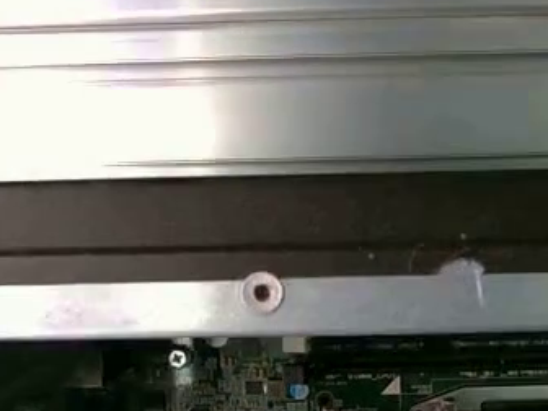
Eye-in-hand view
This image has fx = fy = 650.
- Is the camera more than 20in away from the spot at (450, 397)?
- no
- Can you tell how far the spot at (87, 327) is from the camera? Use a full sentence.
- The distance between the lens and the spot at (87, 327) is 3.1in.
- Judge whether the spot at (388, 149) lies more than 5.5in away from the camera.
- yes
